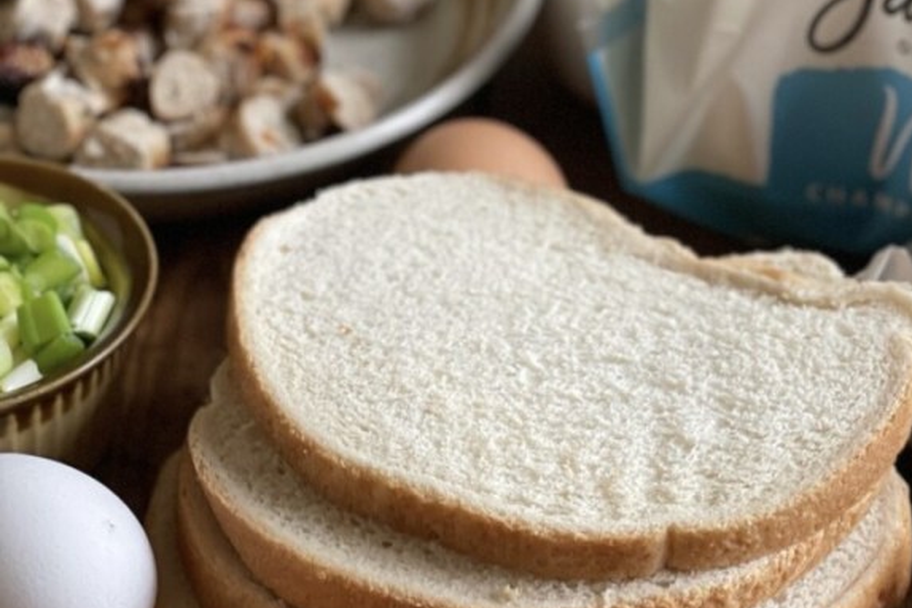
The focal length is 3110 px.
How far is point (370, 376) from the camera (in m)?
0.606
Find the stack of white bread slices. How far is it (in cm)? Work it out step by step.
Pixel: (533, 492)
Endpoints: (155, 538), (904, 435)
Size in pixels = sqrt((904 - 155)^2 + (538 - 435)^2) = 756 px
Physical size ≈ 14.3 cm
Depth = focal length * physical size / size in pixels = 3110 * 14.3 / 756 = 58.8 cm
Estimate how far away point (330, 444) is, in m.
0.588
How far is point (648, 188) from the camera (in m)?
0.721
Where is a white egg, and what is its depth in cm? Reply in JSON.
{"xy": [570, 0], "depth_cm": 74.0}
